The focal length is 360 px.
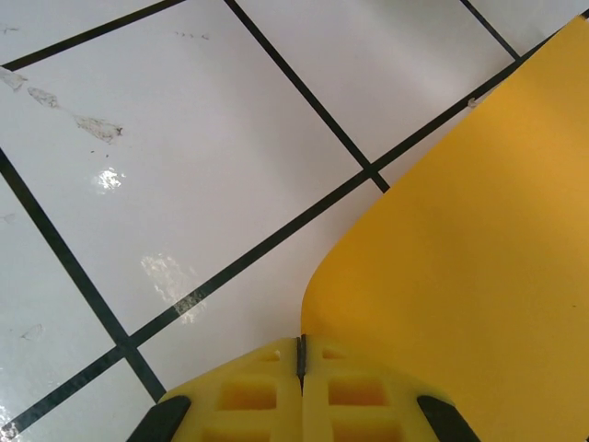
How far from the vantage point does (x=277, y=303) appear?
116 millimetres

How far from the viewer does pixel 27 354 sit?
99 mm

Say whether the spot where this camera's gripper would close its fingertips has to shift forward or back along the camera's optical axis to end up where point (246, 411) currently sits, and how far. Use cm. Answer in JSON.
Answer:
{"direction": "back", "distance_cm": 3.4}

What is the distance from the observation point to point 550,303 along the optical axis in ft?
0.399

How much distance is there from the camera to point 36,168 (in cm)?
11.4

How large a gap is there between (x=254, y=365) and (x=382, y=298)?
0.053 metres

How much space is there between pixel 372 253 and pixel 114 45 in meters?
0.118

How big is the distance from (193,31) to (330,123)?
6.4cm

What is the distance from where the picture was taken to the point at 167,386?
4.08 inches

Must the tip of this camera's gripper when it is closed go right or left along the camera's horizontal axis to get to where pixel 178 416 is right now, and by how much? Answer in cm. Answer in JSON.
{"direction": "left", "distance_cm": 2.1}

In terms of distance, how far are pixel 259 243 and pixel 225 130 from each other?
4.3 centimetres

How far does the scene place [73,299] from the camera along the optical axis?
10.6 centimetres

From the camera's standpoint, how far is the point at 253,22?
0.146 metres

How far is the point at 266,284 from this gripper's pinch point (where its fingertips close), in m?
0.031

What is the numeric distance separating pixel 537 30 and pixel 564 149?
7.6cm

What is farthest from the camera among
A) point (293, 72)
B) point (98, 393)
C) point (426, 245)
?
point (293, 72)

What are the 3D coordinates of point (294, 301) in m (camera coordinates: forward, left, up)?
(0.118, 0.000, -0.025)

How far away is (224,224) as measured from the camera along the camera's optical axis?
0.395ft

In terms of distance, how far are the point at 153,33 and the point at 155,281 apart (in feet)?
0.306

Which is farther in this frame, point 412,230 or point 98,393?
point 412,230

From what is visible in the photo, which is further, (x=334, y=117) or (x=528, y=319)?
(x=334, y=117)

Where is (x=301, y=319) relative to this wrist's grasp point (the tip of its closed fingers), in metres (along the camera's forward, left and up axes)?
(0.022, 0.000, 0.004)

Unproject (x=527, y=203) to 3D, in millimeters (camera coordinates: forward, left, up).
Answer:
(132, -86, 8)

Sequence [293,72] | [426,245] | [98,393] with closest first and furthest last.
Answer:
[98,393] < [426,245] < [293,72]

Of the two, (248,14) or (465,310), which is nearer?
(465,310)

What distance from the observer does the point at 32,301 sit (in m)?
0.103

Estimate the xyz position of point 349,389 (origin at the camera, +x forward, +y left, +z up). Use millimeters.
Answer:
(70, -11, -32)
